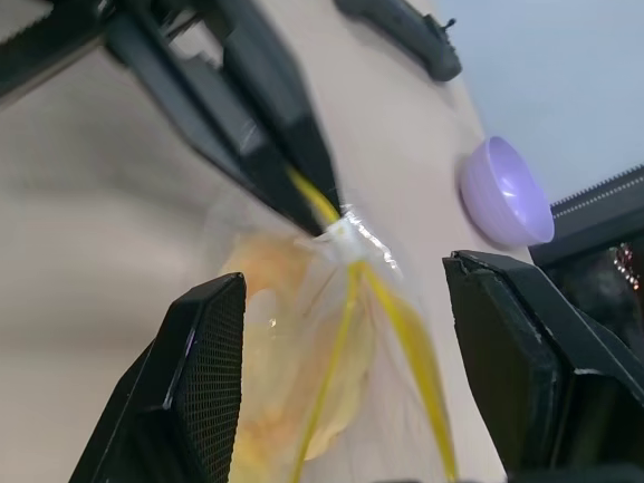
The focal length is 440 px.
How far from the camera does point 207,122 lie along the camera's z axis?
0.338ft

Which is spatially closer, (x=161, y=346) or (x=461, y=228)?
(x=161, y=346)

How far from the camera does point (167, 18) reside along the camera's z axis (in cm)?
12.1

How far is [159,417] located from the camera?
6.0 cm

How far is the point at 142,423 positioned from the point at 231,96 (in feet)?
0.242

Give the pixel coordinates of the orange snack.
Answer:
(279, 341)

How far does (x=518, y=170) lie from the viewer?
20.35 inches

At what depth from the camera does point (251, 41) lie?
107 millimetres

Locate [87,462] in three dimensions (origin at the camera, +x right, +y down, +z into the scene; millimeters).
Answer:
(-31, 29, 57)

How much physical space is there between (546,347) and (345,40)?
46.0 centimetres

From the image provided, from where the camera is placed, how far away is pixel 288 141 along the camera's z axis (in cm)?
10.5

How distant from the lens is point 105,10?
0.361 feet

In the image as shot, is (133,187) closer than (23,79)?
No

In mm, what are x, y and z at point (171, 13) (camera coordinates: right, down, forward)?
(-42, -63, 121)

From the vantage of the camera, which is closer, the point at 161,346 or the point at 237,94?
the point at 161,346

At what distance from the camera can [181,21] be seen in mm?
125

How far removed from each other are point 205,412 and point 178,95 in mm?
72

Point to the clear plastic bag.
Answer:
(323, 341)
